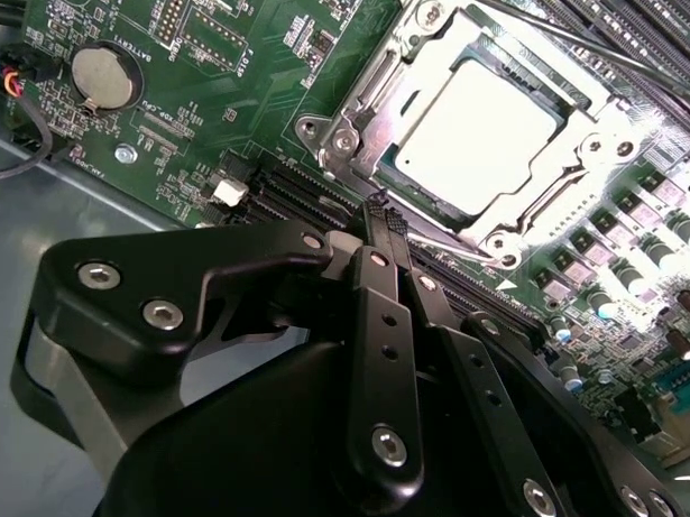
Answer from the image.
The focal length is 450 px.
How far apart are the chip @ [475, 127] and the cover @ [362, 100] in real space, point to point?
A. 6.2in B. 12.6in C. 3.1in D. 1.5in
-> D
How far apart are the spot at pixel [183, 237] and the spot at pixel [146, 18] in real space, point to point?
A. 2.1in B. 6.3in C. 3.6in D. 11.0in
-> C
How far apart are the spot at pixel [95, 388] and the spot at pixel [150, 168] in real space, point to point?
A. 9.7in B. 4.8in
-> B
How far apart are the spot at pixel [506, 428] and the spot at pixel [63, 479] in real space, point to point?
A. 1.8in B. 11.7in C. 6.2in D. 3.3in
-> B
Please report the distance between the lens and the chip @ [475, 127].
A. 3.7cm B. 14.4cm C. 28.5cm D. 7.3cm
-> B
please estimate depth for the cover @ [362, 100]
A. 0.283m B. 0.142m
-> B
